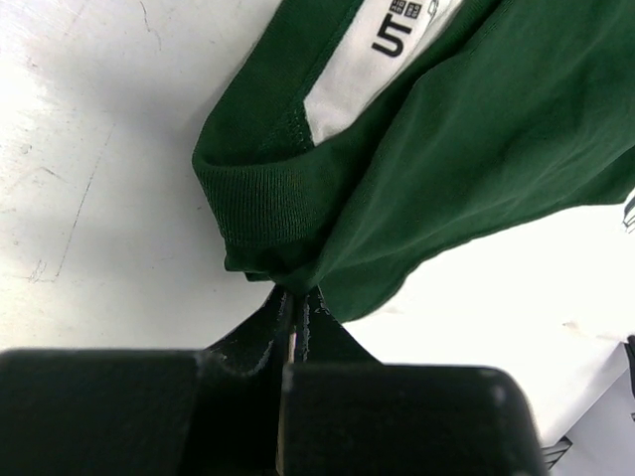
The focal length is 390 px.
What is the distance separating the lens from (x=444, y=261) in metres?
0.231

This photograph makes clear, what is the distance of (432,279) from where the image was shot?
23.5 centimetres

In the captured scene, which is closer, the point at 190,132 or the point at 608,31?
the point at 190,132

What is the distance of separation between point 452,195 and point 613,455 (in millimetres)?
784

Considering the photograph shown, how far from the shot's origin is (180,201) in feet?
0.457

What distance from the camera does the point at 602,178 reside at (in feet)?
0.785

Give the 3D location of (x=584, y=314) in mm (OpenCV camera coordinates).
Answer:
(273, 78, 393)

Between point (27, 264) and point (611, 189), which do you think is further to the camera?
point (611, 189)

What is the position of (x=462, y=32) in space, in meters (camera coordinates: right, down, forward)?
(0.053, -0.076, 0.142)

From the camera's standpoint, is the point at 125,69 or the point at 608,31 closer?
the point at 125,69

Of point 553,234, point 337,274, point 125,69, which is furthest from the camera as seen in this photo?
point 553,234

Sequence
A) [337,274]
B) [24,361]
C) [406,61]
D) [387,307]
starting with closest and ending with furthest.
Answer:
1. [24,361]
2. [406,61]
3. [337,274]
4. [387,307]

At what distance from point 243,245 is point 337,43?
0.241 feet

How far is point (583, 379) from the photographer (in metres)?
0.530

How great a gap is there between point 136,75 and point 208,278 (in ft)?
0.267

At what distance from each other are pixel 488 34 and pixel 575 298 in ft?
1.019

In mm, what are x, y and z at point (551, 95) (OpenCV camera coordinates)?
(109, -66, 180)

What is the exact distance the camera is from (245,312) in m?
0.181

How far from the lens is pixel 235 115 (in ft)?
0.416

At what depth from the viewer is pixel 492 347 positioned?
1.078ft

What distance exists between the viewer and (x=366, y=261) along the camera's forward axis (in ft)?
0.564

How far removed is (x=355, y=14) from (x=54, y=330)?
154mm
